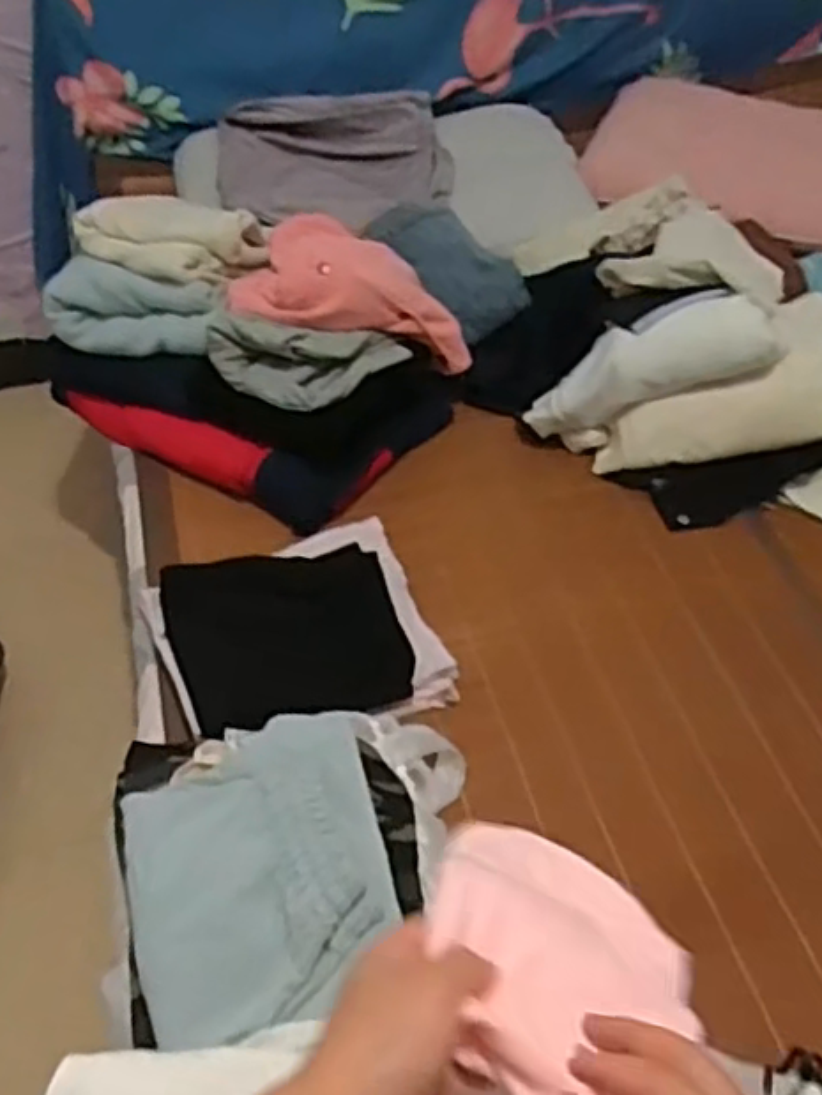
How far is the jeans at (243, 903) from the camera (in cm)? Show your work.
Endpoints: (273, 721), (273, 1027)
True size: about 24.2 cm
Size in pixels = 1027 - 721 = 306 px
Focal length: about 1010 px
Depth = focal length * true size / size in pixels = 1010 * 24.2 / 306 = 79.9 cm
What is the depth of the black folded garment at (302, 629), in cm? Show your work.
Endpoints: (171, 653), (398, 616)
True size: about 25.6 cm
Size in pixels = sqrt((398 - 171)^2 + (653 - 616)^2) = 230 px
Depth = focal length * true size / size in pixels = 1010 * 25.6 / 230 = 112.4 cm
